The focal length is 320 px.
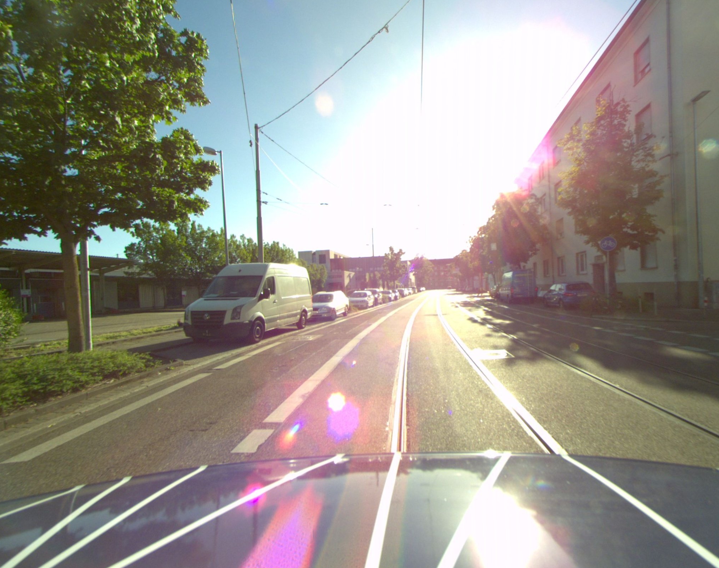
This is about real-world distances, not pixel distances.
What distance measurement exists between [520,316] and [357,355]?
36.3 ft

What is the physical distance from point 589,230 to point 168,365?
54.6 ft

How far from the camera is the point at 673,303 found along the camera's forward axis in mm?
12876

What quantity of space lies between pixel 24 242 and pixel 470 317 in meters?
14.9

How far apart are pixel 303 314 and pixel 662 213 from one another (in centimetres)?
1702

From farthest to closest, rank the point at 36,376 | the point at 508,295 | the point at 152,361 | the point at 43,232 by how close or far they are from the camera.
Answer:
the point at 508,295 → the point at 152,361 → the point at 43,232 → the point at 36,376

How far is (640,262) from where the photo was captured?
49.6 feet

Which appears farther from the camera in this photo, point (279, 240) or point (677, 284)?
point (279, 240)

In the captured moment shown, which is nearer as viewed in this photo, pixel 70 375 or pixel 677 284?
pixel 70 375

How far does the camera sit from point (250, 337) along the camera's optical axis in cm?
986

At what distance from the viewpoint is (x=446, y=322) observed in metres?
14.5

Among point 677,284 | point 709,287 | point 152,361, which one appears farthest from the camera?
point 677,284

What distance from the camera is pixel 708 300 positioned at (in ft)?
32.0

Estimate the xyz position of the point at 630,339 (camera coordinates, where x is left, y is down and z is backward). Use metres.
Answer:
(-7.35, 1.49, -7.89)

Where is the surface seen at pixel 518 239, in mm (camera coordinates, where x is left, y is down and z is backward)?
(-14148, -3911, -27208)

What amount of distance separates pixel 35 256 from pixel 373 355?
3079 cm

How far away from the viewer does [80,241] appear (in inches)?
253

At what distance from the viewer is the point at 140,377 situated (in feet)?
22.1

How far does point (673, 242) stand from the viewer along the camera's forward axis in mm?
12829

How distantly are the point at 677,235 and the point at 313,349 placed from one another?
15931 mm

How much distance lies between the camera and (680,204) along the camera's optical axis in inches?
487

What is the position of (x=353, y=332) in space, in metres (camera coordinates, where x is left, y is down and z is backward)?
(0.12, 1.83, -12.18)

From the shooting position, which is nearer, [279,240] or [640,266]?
[640,266]
